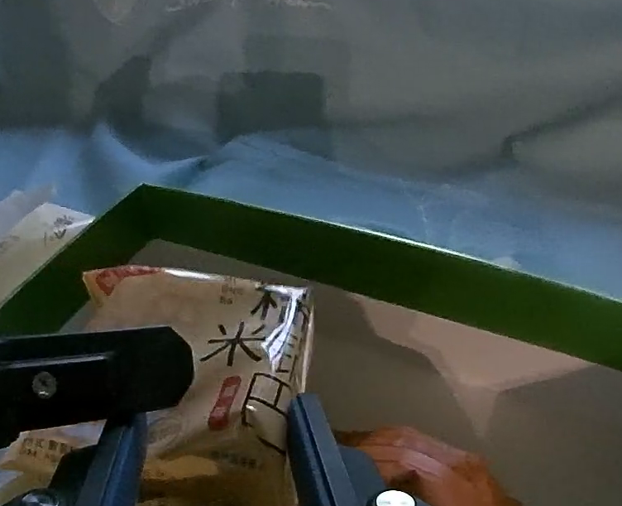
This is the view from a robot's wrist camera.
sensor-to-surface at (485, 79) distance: 0.39 meters
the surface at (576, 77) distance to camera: 0.36 meters
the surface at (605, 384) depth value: 0.19 meters
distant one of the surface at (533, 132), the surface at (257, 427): The surface at (533, 132)
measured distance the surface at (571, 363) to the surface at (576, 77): 0.27 meters
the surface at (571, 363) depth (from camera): 0.20 meters
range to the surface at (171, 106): 0.44 meters
